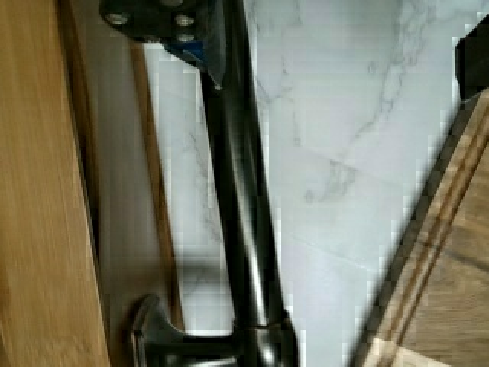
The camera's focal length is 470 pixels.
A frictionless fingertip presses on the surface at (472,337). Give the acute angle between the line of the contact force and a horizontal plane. 89°
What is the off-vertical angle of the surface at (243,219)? 85°
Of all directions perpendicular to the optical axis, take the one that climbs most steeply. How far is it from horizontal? 3°
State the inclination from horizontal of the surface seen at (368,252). 0°
